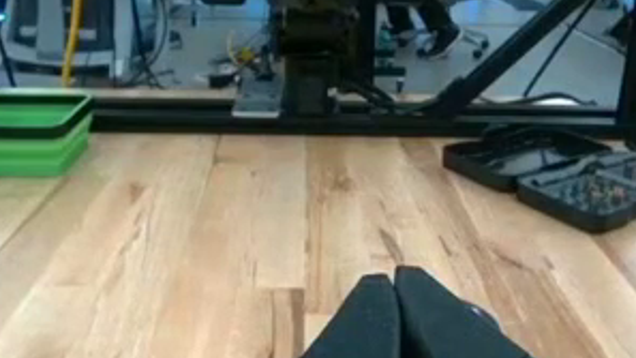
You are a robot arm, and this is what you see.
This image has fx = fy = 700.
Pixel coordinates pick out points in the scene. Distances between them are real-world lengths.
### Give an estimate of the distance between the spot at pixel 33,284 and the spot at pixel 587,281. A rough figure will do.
About 15 inches.

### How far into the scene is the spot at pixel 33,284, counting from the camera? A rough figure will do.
About 18 inches.

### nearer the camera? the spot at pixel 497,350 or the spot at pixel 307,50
The spot at pixel 497,350.

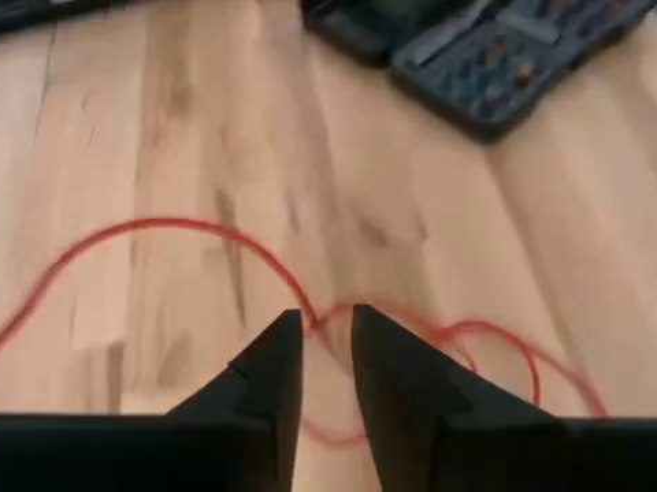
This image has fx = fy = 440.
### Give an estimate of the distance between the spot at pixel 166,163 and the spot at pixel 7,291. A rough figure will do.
About 5 inches.

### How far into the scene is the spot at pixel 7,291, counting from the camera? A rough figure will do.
About 10 inches.

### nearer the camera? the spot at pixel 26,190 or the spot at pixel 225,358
The spot at pixel 225,358.

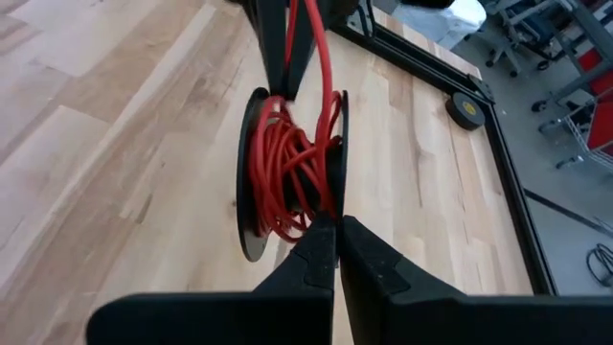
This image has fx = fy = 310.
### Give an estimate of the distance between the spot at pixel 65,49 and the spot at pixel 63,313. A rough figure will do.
About 10 inches.

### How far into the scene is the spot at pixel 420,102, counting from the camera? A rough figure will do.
About 21 inches.

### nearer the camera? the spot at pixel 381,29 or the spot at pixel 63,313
The spot at pixel 63,313.

